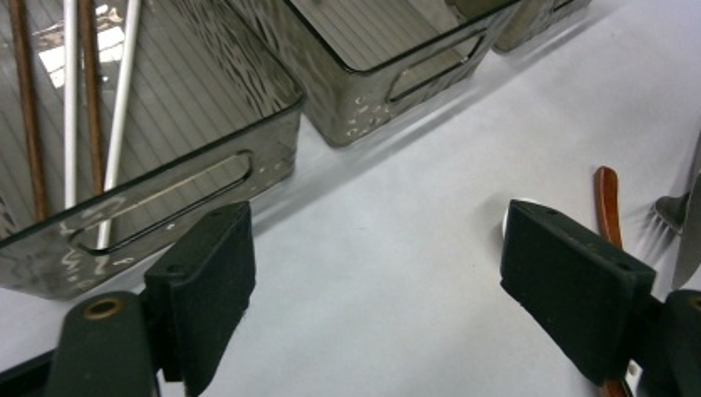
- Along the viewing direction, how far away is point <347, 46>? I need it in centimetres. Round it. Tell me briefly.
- Roughly 29 centimeters from the viewpoint.
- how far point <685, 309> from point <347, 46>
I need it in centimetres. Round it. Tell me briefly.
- 27 centimeters
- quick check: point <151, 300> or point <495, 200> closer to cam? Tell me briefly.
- Should be point <151, 300>.
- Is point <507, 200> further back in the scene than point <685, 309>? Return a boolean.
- True
